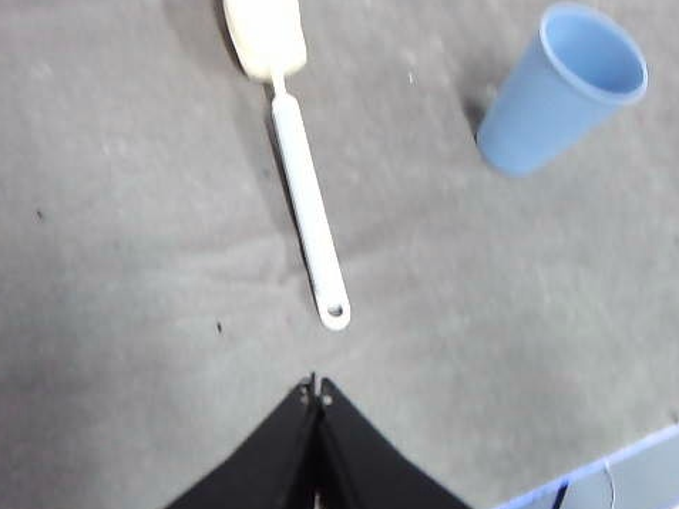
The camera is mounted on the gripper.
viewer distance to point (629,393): 448 mm
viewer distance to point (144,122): 421 mm
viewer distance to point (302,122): 469 mm
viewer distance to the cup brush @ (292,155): 431 mm
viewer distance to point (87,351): 338 mm
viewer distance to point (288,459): 95 mm
